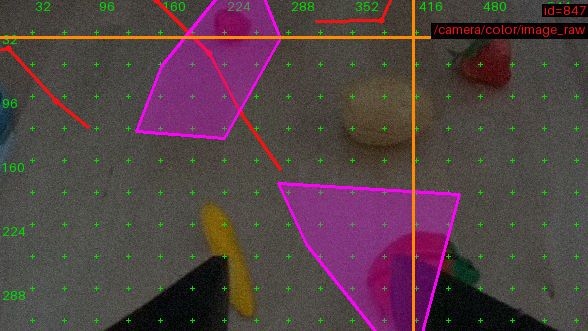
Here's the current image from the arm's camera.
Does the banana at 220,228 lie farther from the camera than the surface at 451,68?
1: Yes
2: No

2

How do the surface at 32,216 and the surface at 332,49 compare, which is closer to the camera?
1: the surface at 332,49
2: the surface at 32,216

2

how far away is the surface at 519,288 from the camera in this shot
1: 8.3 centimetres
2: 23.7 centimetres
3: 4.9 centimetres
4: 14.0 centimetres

2

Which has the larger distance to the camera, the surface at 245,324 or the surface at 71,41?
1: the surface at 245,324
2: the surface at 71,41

2

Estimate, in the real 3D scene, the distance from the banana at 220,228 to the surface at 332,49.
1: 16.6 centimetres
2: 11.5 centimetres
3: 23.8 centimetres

1

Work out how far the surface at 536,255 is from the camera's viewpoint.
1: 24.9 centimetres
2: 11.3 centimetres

1

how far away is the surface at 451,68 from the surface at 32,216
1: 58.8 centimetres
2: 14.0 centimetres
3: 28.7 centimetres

3

